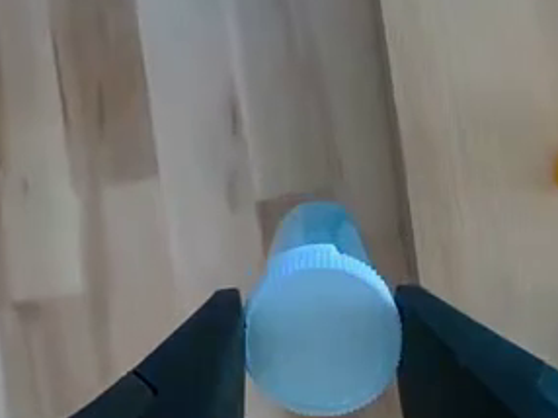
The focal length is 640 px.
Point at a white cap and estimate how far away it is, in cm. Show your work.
Location: (322, 313)
Endpoints: (323, 245), (323, 415)
Apparent size = 415 - 245 = 170 px
True size: about 2.7 cm
Depth = focal length * true size / apparent size = 640 * 2.7 / 170 = 10.2 cm
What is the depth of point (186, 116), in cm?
31.6
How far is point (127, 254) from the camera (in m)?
0.309
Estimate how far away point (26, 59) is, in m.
0.317
